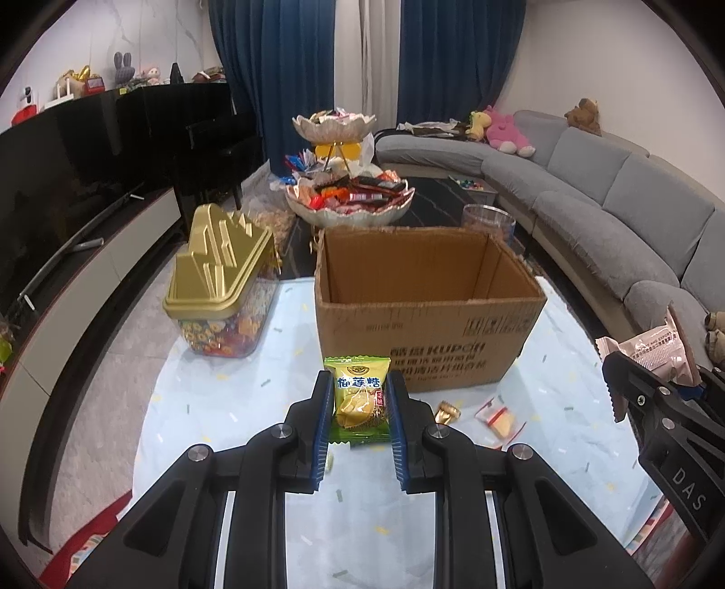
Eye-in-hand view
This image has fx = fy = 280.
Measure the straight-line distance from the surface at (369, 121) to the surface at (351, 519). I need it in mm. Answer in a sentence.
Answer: The 3D distance between the surface at (369, 121) and the surface at (351, 519) comes to 692 millimeters.
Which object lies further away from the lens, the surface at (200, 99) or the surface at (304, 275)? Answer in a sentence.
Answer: Given the surface at (200, 99) and the surface at (304, 275), the farther one from the lens is the surface at (200, 99).
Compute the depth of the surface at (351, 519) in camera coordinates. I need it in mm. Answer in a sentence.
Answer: From the viewpoint of this photo, the surface at (351, 519) is 220 millimeters away.
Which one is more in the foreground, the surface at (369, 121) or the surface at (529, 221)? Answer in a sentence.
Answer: Of the surface at (369, 121) and the surface at (529, 221), the one in front from the camera's view is the surface at (369, 121).
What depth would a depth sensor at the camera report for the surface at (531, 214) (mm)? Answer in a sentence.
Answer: From the viewpoint of this photo, the surface at (531, 214) is 1199 millimeters away.
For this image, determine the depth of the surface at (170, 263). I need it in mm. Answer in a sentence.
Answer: The camera is separated from the surface at (170, 263) by 1343 millimeters.
